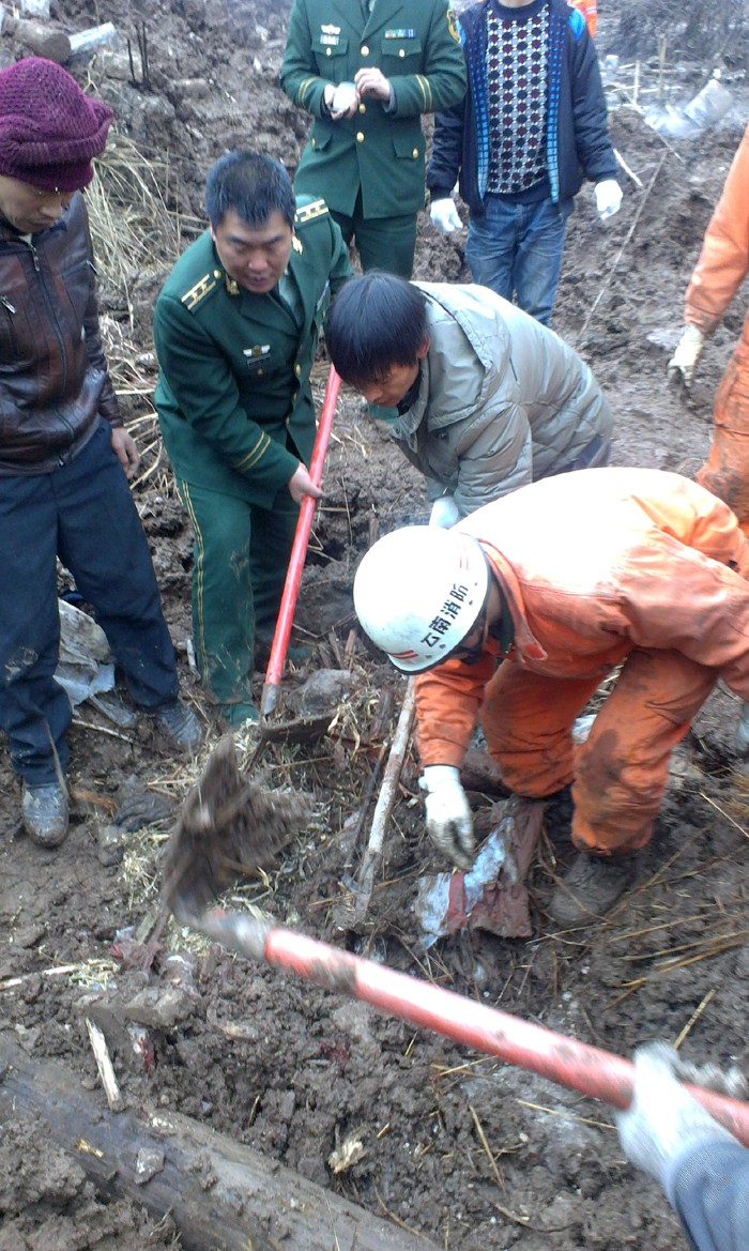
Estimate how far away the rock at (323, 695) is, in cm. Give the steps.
Endpoints: (340, 669), (302, 716)
Real size ≈ 23.8 cm
Apparent size = √((340 - 302)² + (716 - 669)²) = 60 px
Focal length ≈ 880 px
Distance from the camera = focal length × real size / apparent size = 880 × 23.8 / 60 = 349.1 cm
